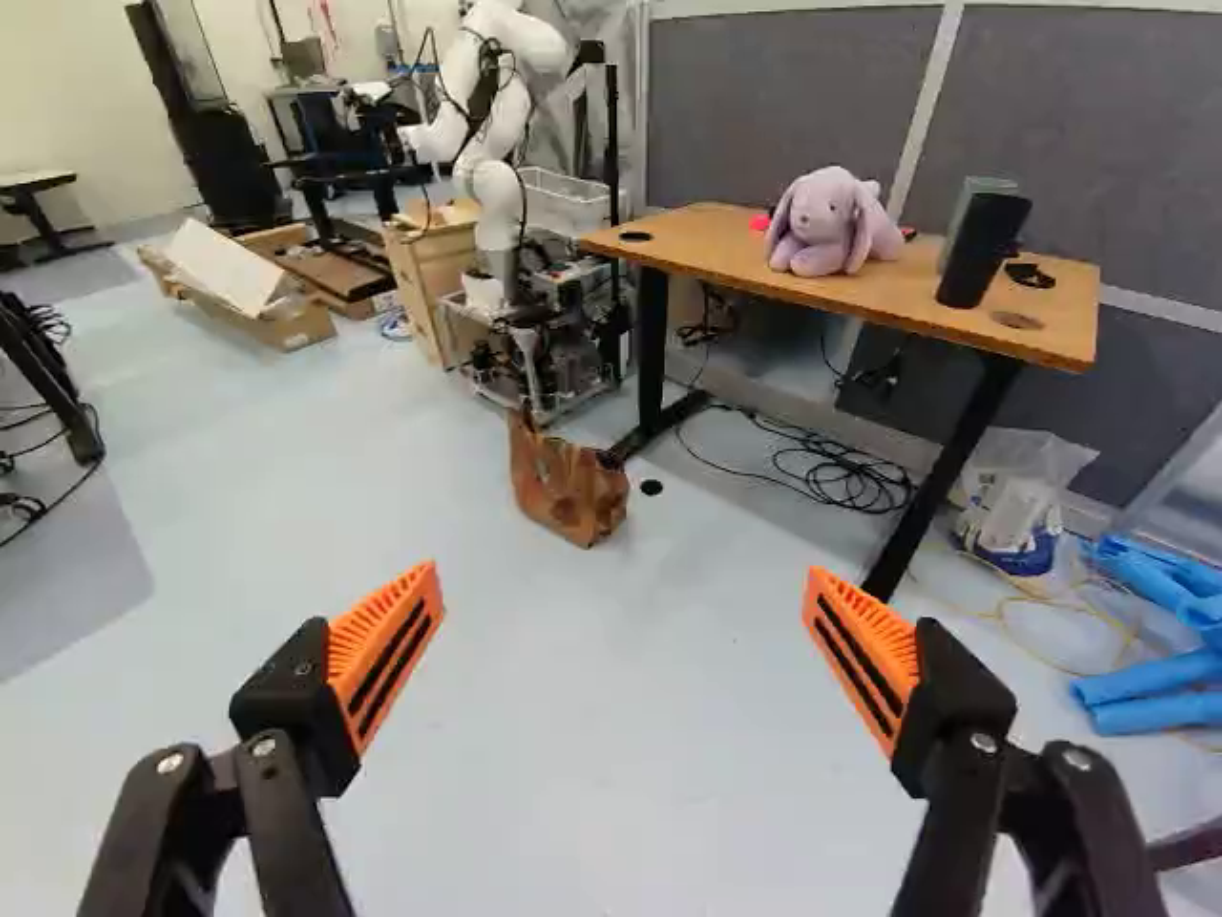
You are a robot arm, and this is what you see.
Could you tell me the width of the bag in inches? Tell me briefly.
The bag measures 14.7 inches across.

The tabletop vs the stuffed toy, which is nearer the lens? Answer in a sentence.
Of the tabletop and the stuffed toy, the one in front from the camera's view is the stuffed toy.

